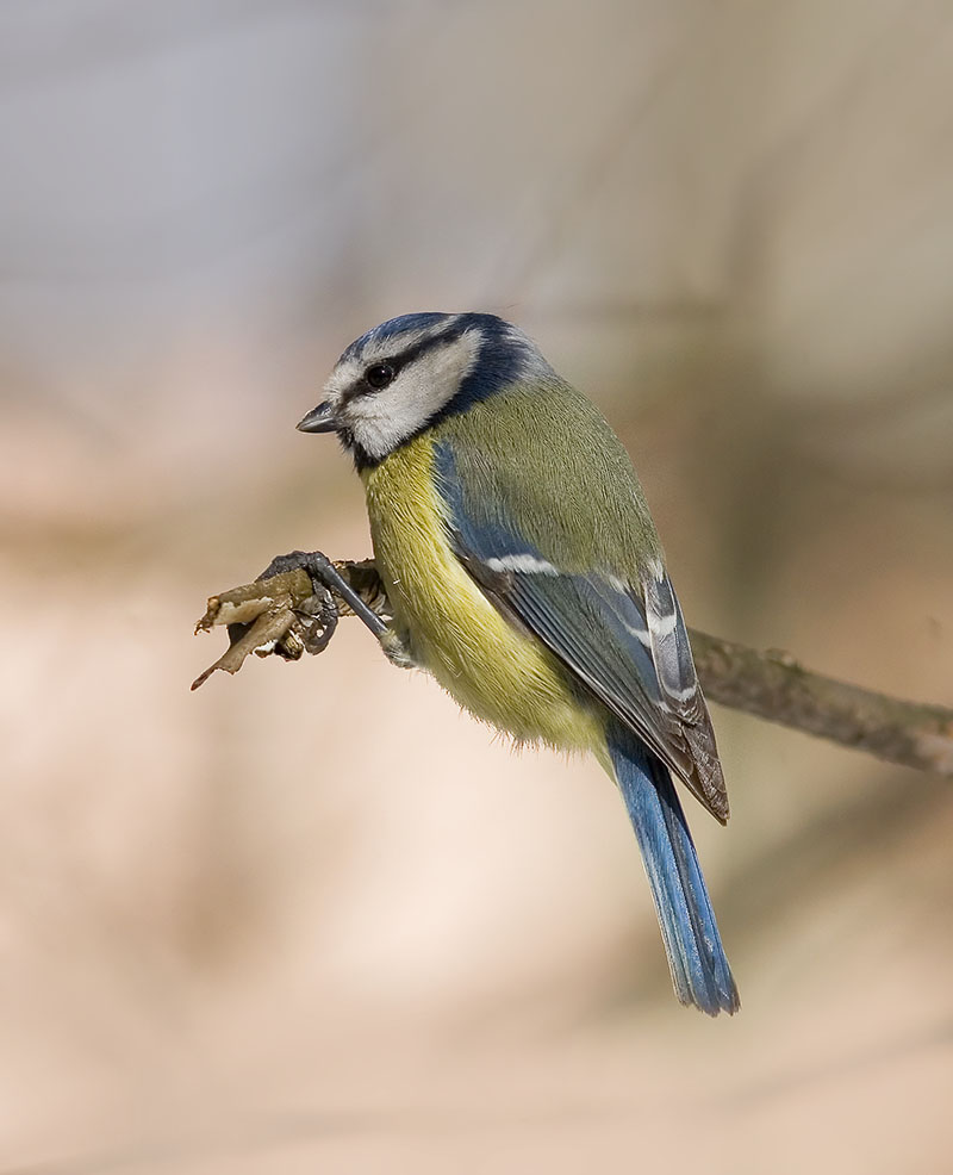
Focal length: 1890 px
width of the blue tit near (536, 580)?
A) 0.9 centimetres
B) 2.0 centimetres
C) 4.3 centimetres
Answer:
C
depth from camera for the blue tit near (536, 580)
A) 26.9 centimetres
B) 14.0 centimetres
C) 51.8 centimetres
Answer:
A
